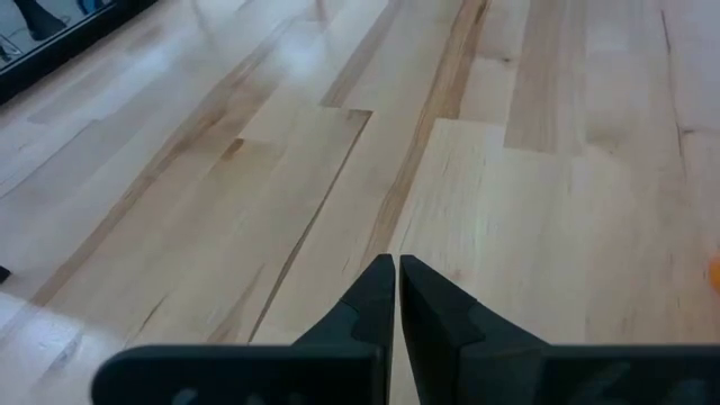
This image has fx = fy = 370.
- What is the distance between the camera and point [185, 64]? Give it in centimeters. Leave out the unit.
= 33.8
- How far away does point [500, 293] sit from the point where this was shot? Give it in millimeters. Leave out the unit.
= 157
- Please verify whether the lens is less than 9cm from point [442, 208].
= No.
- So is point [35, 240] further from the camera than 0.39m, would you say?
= No.
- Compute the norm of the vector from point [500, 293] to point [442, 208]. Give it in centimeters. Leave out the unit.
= 5.2
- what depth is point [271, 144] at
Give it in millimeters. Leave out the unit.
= 244
